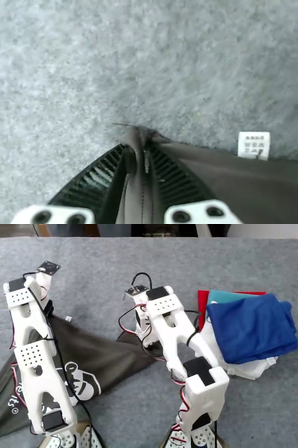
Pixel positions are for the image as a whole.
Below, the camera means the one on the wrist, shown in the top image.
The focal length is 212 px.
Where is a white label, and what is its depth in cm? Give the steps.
Pixel: (254, 145)
Edge pixels: (237, 146), (270, 146)
Size in pixels = 270 - 237 = 33 px
Real size ~ 1.7 cm
Depth = focal length * real size / size in pixels = 212 * 1.7 / 33 = 10.9 cm
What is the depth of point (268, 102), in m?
0.107
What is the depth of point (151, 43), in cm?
10.2
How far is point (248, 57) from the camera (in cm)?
10.1
